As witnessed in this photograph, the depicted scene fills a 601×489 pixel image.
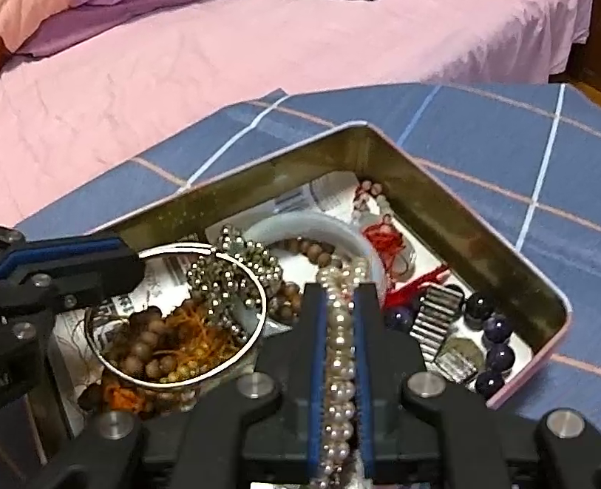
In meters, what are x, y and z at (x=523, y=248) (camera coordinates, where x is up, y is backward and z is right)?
(-0.005, -0.224, 0.119)

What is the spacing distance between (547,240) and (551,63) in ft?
3.411

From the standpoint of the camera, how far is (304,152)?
22.2 centimetres

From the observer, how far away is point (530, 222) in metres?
0.232

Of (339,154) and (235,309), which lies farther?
(339,154)

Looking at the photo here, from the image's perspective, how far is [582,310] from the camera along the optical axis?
19.8 centimetres

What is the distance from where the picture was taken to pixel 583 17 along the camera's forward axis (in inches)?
42.03

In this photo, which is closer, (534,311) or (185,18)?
(534,311)

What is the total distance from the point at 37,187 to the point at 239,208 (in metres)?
0.383

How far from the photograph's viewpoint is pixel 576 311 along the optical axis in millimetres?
199

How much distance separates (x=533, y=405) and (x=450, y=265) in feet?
0.266

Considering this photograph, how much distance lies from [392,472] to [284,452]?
1.8 centimetres

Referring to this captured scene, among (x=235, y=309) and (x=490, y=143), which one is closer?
(x=235, y=309)

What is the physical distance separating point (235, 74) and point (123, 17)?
1.112ft

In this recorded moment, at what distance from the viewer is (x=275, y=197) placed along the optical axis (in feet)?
0.785

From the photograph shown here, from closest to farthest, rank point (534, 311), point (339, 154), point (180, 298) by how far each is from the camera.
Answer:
1. point (534, 311)
2. point (180, 298)
3. point (339, 154)

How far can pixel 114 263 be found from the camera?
0.159 m

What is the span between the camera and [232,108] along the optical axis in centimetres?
30.2

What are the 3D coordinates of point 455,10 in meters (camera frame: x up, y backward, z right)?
(0.442, -0.748, 0.294)

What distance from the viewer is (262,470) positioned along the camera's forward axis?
0.235ft

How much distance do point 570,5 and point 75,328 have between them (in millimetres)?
1332

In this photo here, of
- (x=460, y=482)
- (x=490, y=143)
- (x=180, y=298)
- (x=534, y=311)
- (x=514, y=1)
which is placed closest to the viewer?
(x=460, y=482)

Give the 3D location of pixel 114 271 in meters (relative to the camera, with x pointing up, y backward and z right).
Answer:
(-0.011, -0.159, -0.069)
